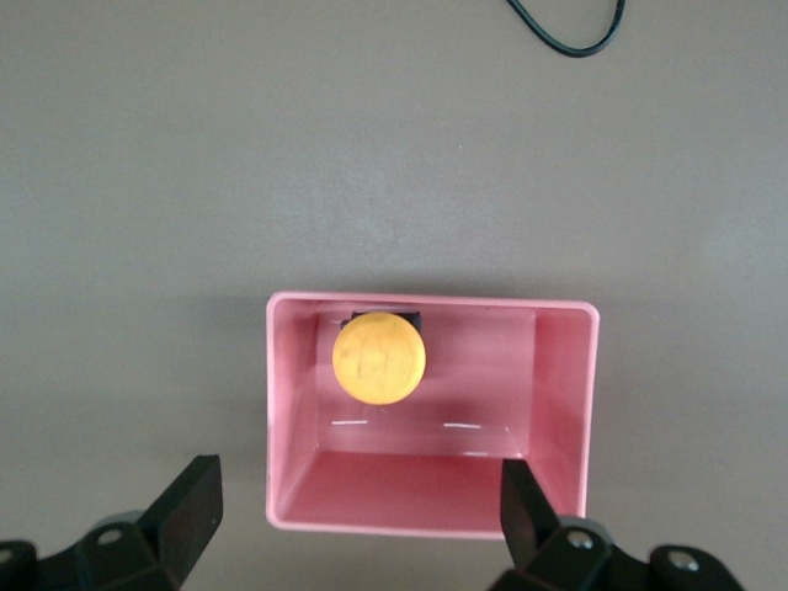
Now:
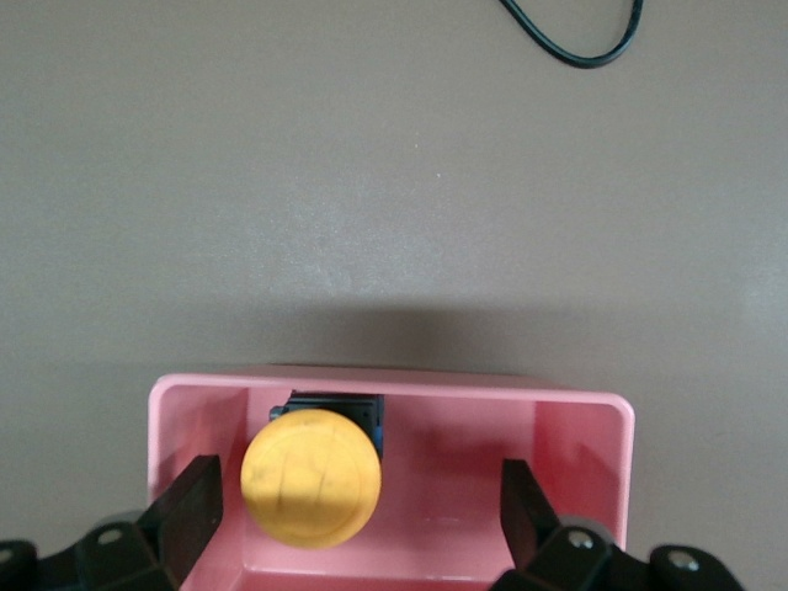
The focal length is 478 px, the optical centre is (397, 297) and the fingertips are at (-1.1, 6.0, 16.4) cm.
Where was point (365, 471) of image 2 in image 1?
[415, 351]
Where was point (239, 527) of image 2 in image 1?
[313, 416]
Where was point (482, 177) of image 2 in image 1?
[494, 148]
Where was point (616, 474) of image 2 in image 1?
[586, 360]
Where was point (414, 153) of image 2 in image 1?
[441, 129]
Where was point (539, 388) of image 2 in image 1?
[536, 299]
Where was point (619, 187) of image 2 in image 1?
[604, 154]
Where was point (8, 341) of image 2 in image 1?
[136, 281]
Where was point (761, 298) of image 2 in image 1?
[716, 240]
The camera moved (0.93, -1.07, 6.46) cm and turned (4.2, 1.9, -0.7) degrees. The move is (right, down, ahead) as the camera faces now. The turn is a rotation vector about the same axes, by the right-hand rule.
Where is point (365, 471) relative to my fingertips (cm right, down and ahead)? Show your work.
Same point in image 1: (415, 351)
Lens distortion: small
Corrected for the turn = (415, 351) rotated by (-4.2, -1.9, 0.7) degrees = (398, 387)
Disparity in y = 387 − 471 = -84 px
Pixels from centre = 387 − 297 = 90 px
Depth = (focal length × move down − pixels from centre × move ahead) ÷ disparity = (478 × (-1.07) − 90 × 6.46) ÷ (-84) = (-511.46 − 581.4) ÷ (-84) = -1092.86 ÷ (-84) = 13.0 cm
Right of the camera = (x − centre x) × depth ÷ focal length = (365 − 397) × 13.0 ÷ 478 = -0.9 cm
Down from the camera = (y − centre y) × depth ÷ focal length = (471 − 297) × 13.0 ÷ 478 = 4.7 cm
From the fingertips = (right, down, depth) − fingertips = (-0.9, 4.7, 13.0) − (-1.1, 6.0, 16.4) = (0.2, -1.3, -3.4) cm
Between the fingers? maybe
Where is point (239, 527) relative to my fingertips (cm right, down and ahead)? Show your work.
Same point in image 1: (313, 416)
Lens distortion: small
Corrected for the turn = (313, 416) rotated by (-4.2, -1.9, 0.7) degrees = (293, 454)
Disparity in y = 454 − 527 = -73 px
Pixels from centre = 454 − 297 = 157 px
Depth = (focal length × move down − pixels from centre × move ahead) ÷ disparity = (478 × (-1.07) − 157 × 6.46) ÷ (-73) = (-511.46 − 1014.22) ÷ (-73) = -1525.68 ÷ (-73) = 20.9 cm
Right of the camera = (x − centre x) × depth ÷ focal length = (239 − 397) × 20.9 ÷ 478 = -6.9 cm
Down from the camera = (y − centre y) × depth ÷ focal length = (527 − 297) × 20.9 ÷ 478 = 10.1 cm
From the fingertips = (right, down, depth) − fingertips = (-6.9, 10.1, 20.9) − (-1.1, 6.0, 16.4) = (-5.8, 4.1, 4.5) cm
Between the fingers? no
